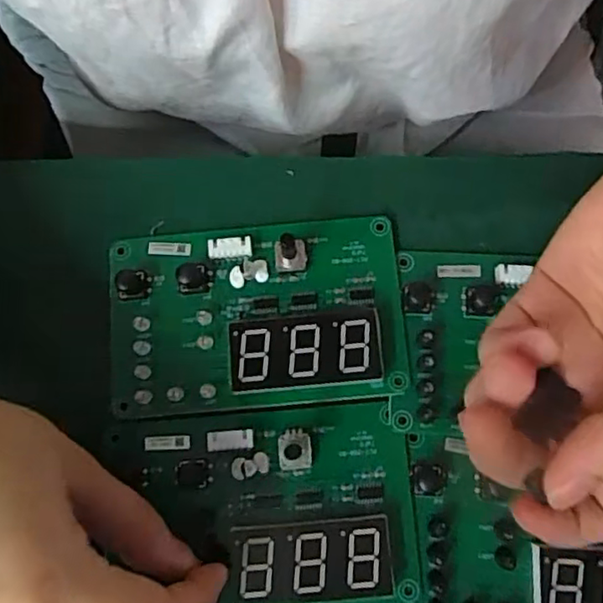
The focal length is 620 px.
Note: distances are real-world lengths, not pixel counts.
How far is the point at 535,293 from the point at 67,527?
0.162 meters

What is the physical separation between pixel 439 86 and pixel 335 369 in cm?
12.6

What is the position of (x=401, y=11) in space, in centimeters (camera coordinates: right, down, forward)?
(3.4, -10.0, 21.2)

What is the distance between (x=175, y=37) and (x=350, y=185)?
94mm

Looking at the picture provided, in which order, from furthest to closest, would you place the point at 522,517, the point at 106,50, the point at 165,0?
the point at 106,50 → the point at 165,0 → the point at 522,517

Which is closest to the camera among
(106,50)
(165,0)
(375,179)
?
(165,0)

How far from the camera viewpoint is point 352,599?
22.8cm

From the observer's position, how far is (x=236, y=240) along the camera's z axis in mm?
258

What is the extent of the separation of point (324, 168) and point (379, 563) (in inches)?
6.51

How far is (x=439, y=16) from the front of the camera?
21.7 centimetres

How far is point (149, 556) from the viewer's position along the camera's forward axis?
0.726ft

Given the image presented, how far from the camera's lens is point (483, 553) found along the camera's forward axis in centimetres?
23.8

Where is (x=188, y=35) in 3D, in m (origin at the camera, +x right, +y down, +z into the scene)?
(-0.042, -0.099, 0.231)

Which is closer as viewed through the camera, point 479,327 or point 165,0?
point 165,0

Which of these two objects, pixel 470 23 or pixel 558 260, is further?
pixel 470 23

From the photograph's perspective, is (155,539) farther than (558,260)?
Yes

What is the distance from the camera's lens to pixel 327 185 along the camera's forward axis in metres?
0.273

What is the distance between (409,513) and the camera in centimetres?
24.0

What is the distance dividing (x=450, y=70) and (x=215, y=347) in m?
0.148

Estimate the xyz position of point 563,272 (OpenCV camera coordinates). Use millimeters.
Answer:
(83, -9, 195)

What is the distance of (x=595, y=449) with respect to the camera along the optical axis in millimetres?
163

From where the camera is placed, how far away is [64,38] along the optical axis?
0.799 ft

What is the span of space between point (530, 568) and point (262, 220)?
0.176m
